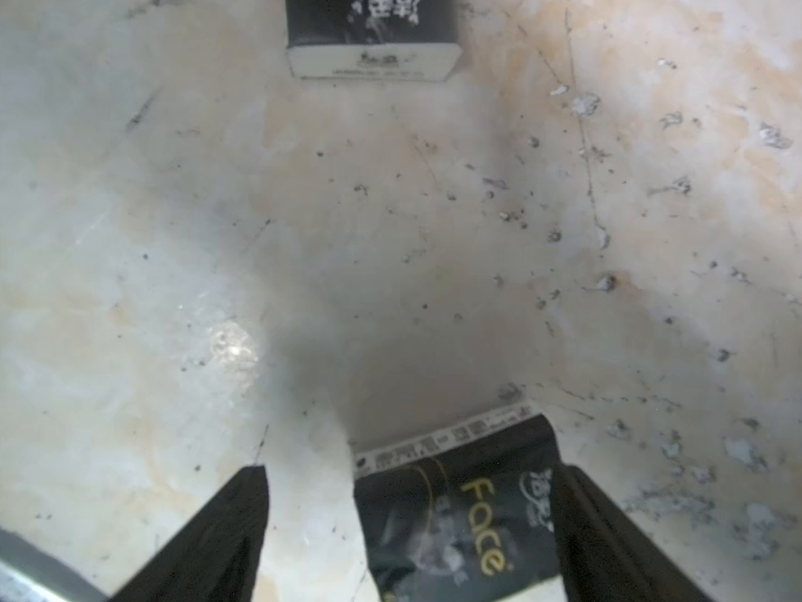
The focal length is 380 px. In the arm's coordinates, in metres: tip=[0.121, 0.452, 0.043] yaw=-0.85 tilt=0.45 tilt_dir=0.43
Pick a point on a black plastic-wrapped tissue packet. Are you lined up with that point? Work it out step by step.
Black plastic-wrapped tissue packet: pixel (456, 526)
Spot straight below the gripper: (387, 450)
Gap right in the image: about 0.019 m
Gap up in the image: about -0.016 m
Image right, in the arm's axes = (cos(yaw), sin(yaw)) = (cos(-0.85), sin(-0.85)) = (0.660, -0.751)
Image up, in the arm's axes = (-sin(yaw), cos(yaw)) = (0.751, 0.660)
Move = gap right * image right + gap up * image up = 0.019 * (0.660, -0.751) + (-0.016) * (0.751, 0.660) = (0.001, -0.025) m
Goal = tip + move = (0.121, 0.452) + (0.001, -0.025) = (0.122, 0.427) m
Distance to move = sqrt(0.001^2 + (-0.025)^2) = 0.025 m
Lined up (within 0.02 m)? 0.025 >= 0.02, so no
